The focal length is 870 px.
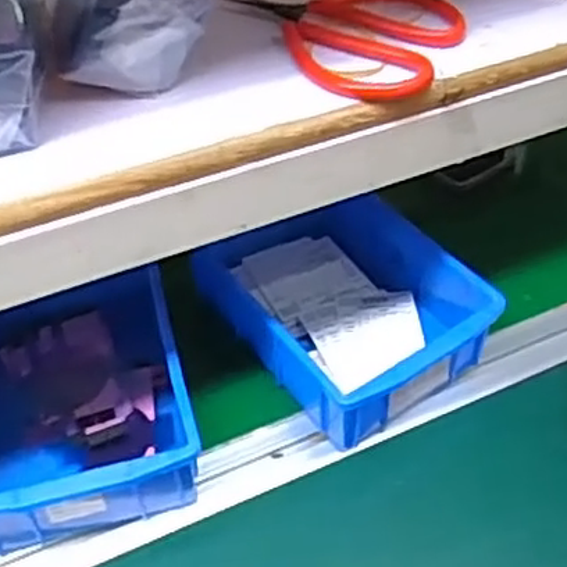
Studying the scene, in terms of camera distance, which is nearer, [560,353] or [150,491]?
[150,491]

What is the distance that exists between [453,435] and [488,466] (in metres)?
0.029

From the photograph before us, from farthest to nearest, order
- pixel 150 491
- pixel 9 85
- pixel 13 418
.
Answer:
pixel 13 418 → pixel 150 491 → pixel 9 85

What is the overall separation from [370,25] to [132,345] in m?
0.272

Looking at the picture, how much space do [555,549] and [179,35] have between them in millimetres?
349

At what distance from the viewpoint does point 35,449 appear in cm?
53.7

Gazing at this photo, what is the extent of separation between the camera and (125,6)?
1.222ft

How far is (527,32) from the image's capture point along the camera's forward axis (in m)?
0.451

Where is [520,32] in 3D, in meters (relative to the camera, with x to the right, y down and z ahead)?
(0.125, -0.133, 0.452)

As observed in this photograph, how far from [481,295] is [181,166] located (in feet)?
0.801

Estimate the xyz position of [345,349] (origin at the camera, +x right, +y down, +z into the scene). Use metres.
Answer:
(0.042, 0.044, 0.582)

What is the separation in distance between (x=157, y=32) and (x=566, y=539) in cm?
35.8

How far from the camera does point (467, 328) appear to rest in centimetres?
52.1

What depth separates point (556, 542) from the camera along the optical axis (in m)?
0.498

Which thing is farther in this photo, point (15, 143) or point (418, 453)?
point (418, 453)

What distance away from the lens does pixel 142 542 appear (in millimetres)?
514

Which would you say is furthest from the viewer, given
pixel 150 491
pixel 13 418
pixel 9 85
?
pixel 13 418

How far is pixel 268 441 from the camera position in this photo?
0.549 meters

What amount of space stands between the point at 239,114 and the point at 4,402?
0.852ft

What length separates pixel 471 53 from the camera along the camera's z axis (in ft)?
1.428

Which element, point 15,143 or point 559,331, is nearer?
point 15,143

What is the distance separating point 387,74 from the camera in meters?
0.431

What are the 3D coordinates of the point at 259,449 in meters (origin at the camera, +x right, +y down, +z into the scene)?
(-0.015, 0.103, 0.546)
